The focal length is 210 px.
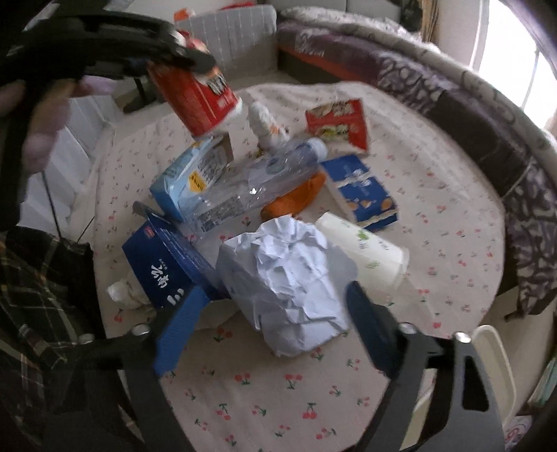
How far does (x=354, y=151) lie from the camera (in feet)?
0.94

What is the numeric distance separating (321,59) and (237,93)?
590 millimetres

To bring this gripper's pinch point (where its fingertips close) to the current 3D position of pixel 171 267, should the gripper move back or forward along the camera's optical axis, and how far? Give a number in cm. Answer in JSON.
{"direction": "forward", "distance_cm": 2.4}

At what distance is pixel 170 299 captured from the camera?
0.462 feet

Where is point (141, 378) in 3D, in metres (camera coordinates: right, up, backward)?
(-0.040, -0.045, -0.044)

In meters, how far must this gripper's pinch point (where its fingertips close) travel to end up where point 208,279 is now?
0.06

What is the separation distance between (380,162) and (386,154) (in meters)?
0.02

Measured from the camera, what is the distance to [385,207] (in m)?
0.21

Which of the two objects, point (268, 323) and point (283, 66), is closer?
point (268, 323)

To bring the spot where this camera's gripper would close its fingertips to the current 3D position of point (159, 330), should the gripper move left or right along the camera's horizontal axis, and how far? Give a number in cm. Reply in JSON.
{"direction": "left", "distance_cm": 4.5}

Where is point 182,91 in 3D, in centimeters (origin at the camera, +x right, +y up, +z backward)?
(-7.2, 11.0, -13.4)

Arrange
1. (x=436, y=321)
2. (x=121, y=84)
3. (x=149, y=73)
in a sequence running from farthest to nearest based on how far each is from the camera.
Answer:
(x=121, y=84) > (x=436, y=321) > (x=149, y=73)

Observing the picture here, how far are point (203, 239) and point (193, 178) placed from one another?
0.231ft

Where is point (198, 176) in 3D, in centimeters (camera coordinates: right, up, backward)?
(-8.9, 6.4, -23.6)

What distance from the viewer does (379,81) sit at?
47.7cm

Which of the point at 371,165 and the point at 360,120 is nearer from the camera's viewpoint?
the point at 360,120

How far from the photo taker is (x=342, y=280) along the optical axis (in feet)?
0.47

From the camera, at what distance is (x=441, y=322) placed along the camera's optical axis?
0.16m

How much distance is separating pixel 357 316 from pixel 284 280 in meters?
0.05

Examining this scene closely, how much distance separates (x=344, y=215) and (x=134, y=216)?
0.891ft

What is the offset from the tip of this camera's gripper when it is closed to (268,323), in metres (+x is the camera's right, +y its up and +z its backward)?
(-0.005, -0.025, -0.003)

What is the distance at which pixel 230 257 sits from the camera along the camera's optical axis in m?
0.13

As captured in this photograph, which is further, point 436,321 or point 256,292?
point 436,321

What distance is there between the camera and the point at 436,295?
0.17 m

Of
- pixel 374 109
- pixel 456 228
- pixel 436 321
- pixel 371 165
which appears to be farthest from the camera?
pixel 374 109

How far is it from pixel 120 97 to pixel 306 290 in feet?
6.25

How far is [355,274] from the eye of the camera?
0.457ft
